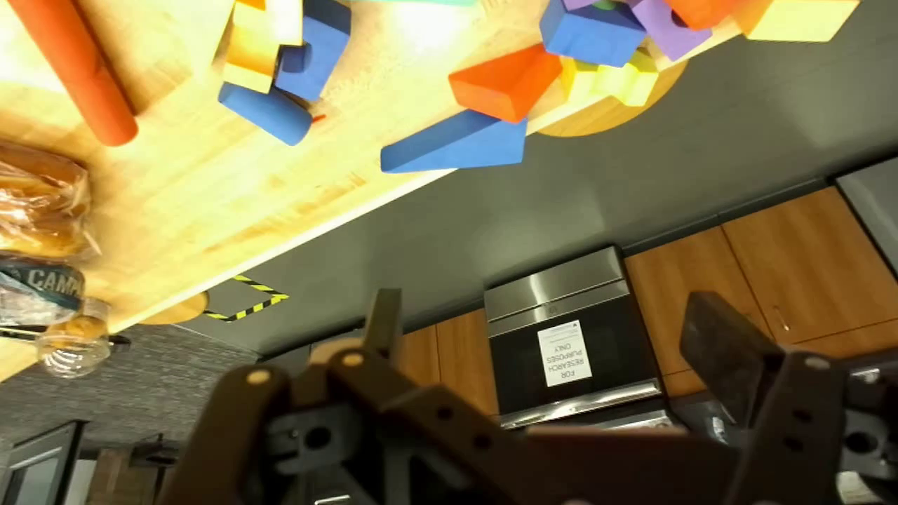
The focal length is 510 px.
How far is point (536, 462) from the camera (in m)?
0.076
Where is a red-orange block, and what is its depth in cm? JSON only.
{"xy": [500, 86], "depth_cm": 45.0}
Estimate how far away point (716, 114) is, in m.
1.807
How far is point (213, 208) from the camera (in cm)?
60.8
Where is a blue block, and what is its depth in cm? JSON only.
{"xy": [472, 141], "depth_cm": 50.2}
